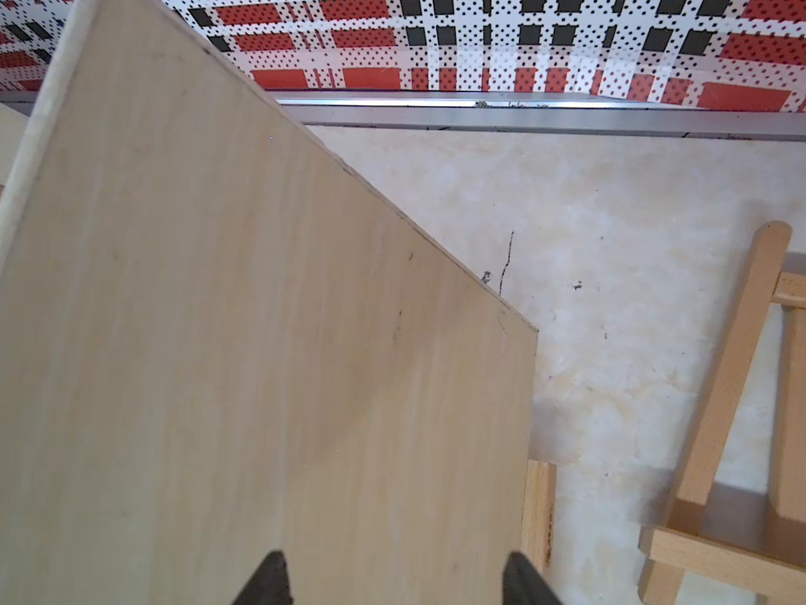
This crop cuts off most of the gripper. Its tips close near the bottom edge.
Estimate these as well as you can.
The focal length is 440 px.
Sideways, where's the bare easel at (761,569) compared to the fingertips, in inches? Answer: Probably 9.1 inches right.
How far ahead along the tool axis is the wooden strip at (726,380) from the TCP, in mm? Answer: Around 214 millimeters to go.
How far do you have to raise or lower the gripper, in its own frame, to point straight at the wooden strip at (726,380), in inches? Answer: Move the gripper 3.4 inches down.
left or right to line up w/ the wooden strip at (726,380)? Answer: For the wooden strip at (726,380), it's right.
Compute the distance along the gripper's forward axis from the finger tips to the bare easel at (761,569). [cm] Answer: Roughly 12.2 centimeters.
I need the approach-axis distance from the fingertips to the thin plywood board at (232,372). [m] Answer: 0.047 meters ahead.
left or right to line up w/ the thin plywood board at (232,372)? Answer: Going by the photo, left.
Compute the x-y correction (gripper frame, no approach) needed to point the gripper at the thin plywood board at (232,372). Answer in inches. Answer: It's 1.8 inches left and 0.8 inches up.
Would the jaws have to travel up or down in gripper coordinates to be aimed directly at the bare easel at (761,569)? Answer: The gripper should go down.
